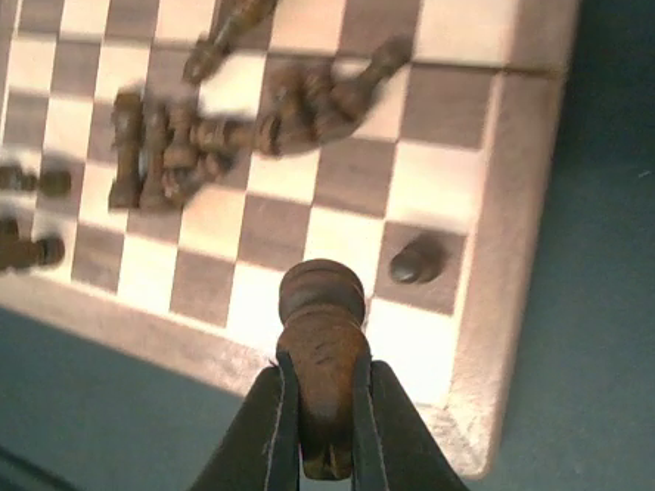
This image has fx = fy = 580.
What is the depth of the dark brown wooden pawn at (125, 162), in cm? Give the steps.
Actual span ~ 5.2 cm
Edges: (123, 209), (129, 91)
Span in pixels = sqrt((129 - 123)**2 + (209 - 91)**2) = 118 px
Depth = focal length * actual span / span in pixels = 580 * 5.2 / 118 = 25.6 cm
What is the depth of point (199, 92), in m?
0.253
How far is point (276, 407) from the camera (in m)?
0.073
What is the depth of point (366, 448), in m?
0.065
